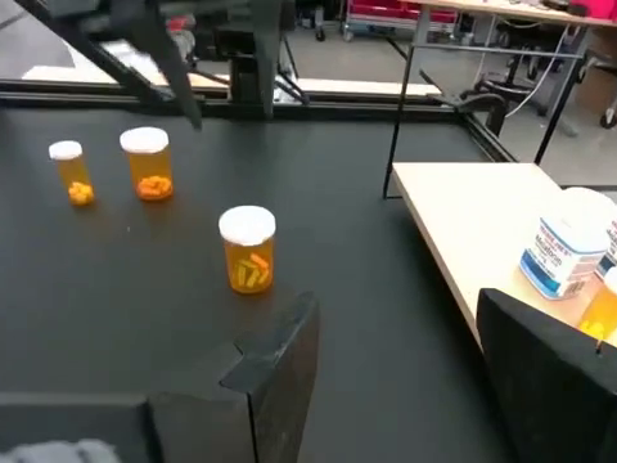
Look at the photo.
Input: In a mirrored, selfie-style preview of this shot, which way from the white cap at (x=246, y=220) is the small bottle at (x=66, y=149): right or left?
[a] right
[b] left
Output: a
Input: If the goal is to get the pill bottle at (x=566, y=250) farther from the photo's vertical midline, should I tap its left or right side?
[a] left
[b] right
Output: a
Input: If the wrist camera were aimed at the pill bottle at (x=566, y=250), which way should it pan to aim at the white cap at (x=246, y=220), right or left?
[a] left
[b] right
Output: a
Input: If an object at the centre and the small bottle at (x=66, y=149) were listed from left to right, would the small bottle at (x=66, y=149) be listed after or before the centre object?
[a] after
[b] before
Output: b
